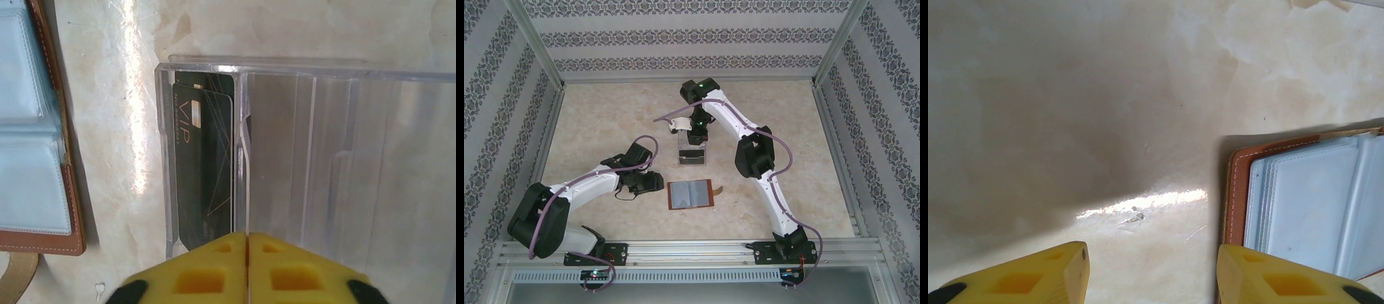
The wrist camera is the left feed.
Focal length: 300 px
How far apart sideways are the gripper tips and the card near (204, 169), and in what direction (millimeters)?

18 mm to the left.

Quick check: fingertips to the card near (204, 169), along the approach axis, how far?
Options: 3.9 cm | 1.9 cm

3.9 cm

